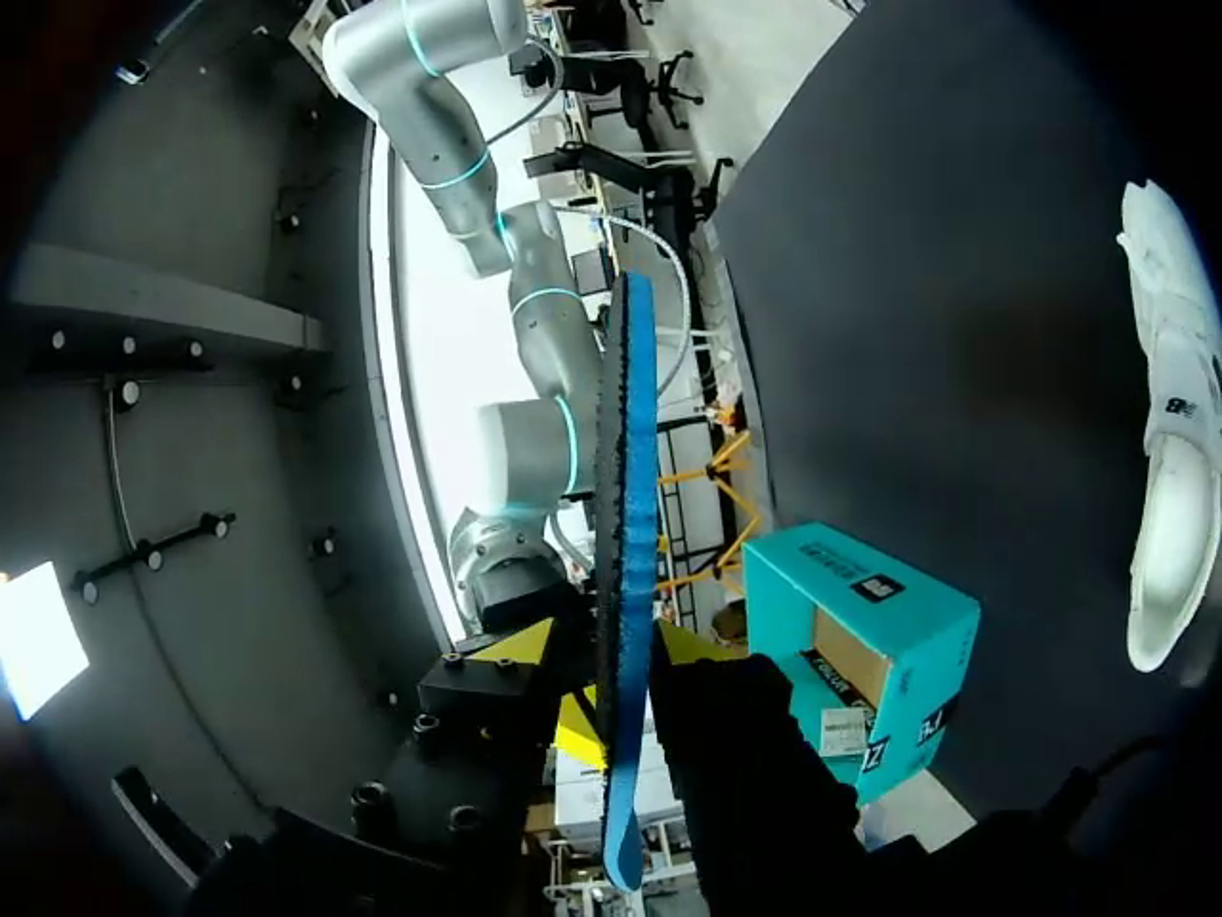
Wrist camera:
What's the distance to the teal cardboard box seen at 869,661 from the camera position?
49.9 centimetres, roughly.

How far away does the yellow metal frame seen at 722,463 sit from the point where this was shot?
I'd estimate 245.7 centimetres.

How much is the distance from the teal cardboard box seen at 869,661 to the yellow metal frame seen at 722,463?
I'd say 201.1 centimetres.

